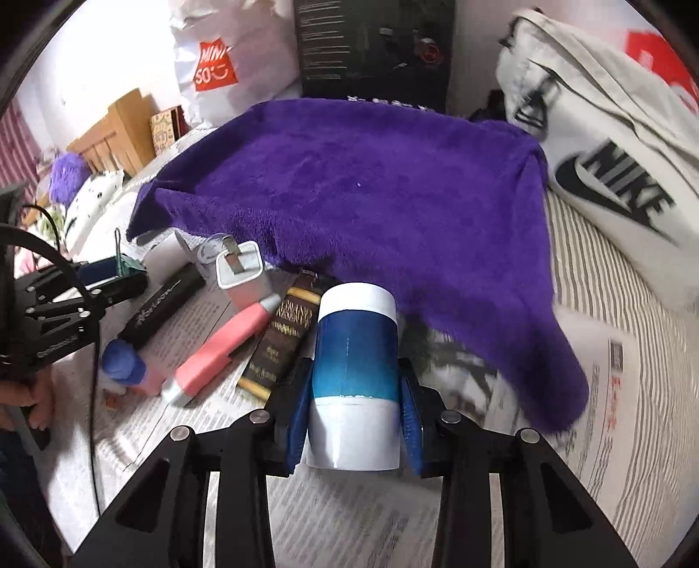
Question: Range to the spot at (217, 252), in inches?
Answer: In camera coordinates, the spot at (217, 252) has a depth of 7.0 inches.

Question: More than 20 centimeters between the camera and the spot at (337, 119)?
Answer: Yes

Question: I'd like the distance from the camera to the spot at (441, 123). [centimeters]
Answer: Relative to the camera, the spot at (441, 123) sits at a depth of 21.8 centimeters.

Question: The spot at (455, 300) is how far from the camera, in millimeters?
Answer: The camera is separated from the spot at (455, 300) by 112 millimeters.

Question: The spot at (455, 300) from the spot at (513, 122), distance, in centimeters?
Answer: The Euclidean distance from the spot at (455, 300) to the spot at (513, 122) measures 22.5 centimeters.

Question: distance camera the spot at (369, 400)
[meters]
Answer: The z-distance from the camera to the spot at (369, 400) is 0.084 meters.

